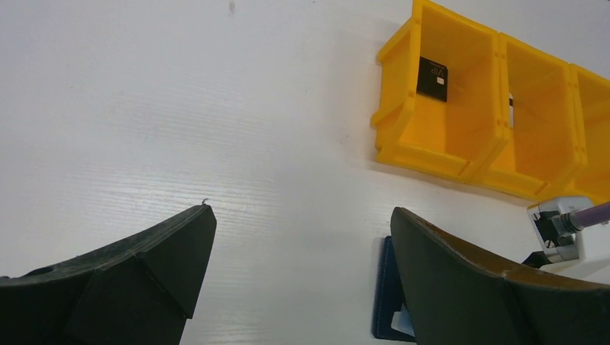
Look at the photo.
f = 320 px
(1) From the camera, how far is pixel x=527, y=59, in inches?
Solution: About 16 in
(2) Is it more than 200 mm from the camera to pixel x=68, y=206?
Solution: Yes
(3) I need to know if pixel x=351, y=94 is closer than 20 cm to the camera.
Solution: No
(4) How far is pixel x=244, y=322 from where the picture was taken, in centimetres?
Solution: About 29 cm
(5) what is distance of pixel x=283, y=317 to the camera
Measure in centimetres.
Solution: About 30 cm
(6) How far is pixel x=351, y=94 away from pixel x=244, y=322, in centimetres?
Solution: About 27 cm
